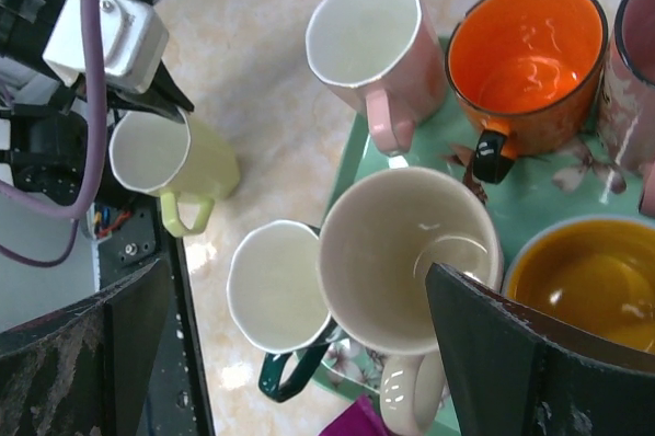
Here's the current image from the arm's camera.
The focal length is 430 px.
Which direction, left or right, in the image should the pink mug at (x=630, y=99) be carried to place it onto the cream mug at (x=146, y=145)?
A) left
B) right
A
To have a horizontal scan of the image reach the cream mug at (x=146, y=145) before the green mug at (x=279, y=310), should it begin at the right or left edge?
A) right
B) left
B
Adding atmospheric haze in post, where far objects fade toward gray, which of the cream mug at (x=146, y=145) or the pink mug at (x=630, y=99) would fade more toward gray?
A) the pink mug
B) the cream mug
B
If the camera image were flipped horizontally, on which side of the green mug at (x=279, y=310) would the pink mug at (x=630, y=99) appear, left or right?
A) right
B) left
B
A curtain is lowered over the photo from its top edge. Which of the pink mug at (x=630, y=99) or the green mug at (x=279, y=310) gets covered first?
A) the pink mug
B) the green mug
A
